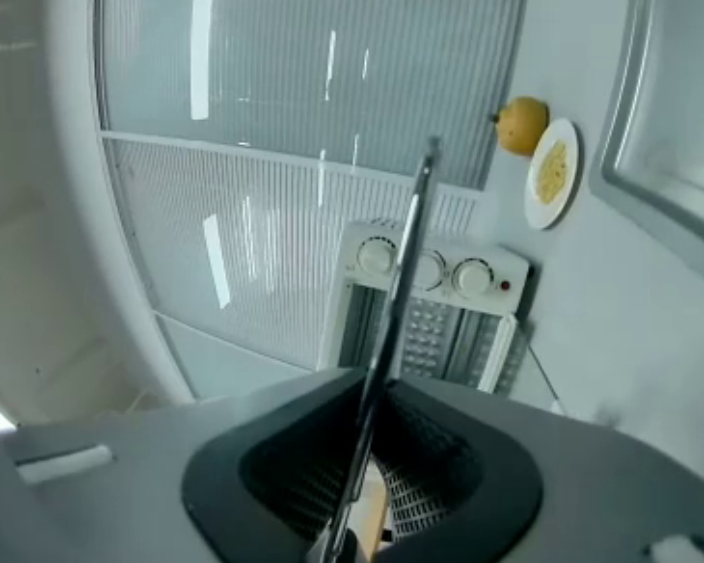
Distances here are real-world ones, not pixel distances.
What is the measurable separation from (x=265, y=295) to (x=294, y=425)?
48.70 inches

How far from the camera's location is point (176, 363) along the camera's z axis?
201.9 centimetres

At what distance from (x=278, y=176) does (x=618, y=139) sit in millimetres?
893

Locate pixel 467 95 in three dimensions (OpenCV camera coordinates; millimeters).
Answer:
(295, -471, 612)

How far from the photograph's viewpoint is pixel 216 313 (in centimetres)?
145.7

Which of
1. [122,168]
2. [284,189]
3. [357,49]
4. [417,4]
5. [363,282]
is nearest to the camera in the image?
[363,282]

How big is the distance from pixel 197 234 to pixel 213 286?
10.97 inches

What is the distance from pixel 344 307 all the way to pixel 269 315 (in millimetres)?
1008

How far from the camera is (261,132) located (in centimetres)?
82.7

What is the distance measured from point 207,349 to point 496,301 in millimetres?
1801

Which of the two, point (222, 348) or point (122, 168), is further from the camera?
point (222, 348)

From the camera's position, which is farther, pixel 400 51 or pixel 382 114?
pixel 382 114

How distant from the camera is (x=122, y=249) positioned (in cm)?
143.6

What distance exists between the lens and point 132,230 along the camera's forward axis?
4.351 feet

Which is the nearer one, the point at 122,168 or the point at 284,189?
the point at 284,189

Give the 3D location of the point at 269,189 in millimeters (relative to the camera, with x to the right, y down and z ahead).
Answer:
(-285, -304, 940)

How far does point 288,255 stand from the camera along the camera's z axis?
1.088 metres

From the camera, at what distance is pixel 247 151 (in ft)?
2.853

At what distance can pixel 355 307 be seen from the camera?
42.7 centimetres

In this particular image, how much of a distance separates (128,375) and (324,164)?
10.719 feet

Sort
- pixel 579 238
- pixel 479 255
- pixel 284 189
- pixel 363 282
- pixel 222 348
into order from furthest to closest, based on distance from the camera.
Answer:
pixel 222 348 → pixel 284 189 → pixel 363 282 → pixel 479 255 → pixel 579 238

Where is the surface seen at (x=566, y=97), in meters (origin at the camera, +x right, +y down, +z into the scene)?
(0.292, -0.243, 0.285)

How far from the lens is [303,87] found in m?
0.713
